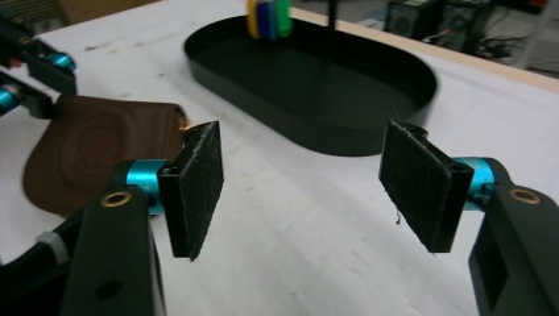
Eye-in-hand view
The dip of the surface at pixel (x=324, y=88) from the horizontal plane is 1°.
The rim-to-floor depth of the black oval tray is 0.028 m.
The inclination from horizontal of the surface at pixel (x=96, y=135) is 24°.
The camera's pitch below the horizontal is 44°.
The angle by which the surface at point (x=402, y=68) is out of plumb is 9°.
